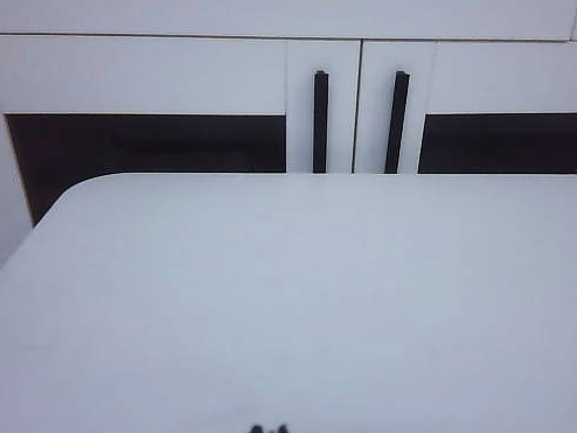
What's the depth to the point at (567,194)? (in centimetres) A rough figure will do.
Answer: 46 centimetres.
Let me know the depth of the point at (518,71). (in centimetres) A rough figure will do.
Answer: 51 centimetres.
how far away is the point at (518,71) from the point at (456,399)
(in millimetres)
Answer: 373 millimetres.
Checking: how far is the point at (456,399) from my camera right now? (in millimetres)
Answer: 257 millimetres.
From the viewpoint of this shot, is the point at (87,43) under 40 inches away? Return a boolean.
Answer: True
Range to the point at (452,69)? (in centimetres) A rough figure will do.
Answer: 51 centimetres.
